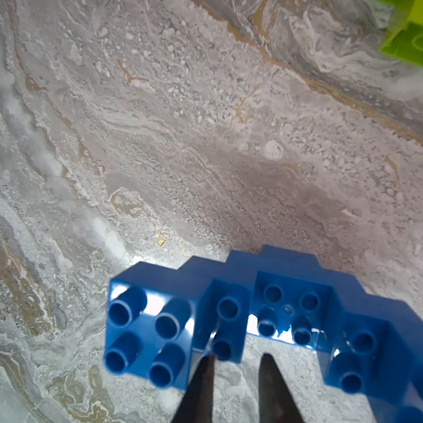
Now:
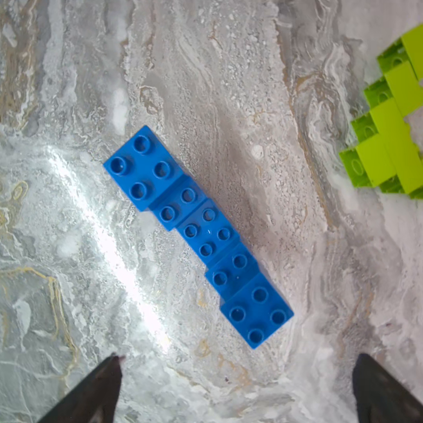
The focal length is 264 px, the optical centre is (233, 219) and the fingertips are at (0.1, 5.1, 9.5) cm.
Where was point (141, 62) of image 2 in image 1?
[91, 175]
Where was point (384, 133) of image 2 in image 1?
out of view
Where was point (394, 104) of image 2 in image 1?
out of view
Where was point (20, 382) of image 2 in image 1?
out of view
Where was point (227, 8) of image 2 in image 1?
[119, 31]
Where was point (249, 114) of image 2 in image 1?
[231, 119]
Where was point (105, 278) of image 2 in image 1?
[222, 405]
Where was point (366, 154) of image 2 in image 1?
out of view
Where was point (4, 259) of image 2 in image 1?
out of view
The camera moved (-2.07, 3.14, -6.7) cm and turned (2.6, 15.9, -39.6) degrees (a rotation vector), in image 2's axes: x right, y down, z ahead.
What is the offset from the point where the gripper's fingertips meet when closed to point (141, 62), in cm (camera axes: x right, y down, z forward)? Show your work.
Same point in image 1: (91, 175)
Lens distortion: small
With the camera's turn undone = (91, 175) rotated by (-2.6, -15.9, 39.6) degrees = (61, 59)
Disparity in x = 61 − 141 = -80 px
Pixels from centre = 61 − 233 = -172 px
Depth = (focal length × move right − pixels from centre × move ahead) / disparity = (264 × (-2.07) − (-172) × (-6.7)) / (-80) = (-546.48 − 1152.4) / (-80) = -1698.88 / (-80) = 21.2 cm
Right of the camera ≈ -7.4 cm
Down from the camera ≈ -11.8 cm
From the fingertips = (right, down, depth) − fingertips = (-7.4, -11.8, 21.2) − (0.1, 5.1, 9.5) = (-7.5, -16.9, 11.7) cm
Would closing now pinch that exact spot? no
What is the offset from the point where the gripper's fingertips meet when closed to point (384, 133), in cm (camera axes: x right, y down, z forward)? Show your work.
Same point in image 1: out of view, so can't triangulate
Depth ≈ 18.8 cm
Right of the camera ≈ 10.8 cm
Down from the camera ≈ -5.8 cm
From the fingertips = (right, down, depth) − fingertips = (10.8, -5.8, 18.8) − (0.1, 5.1, 9.5) = (10.7, -10.9, 9.3) cm
Would closing now pinch that exact spot? no
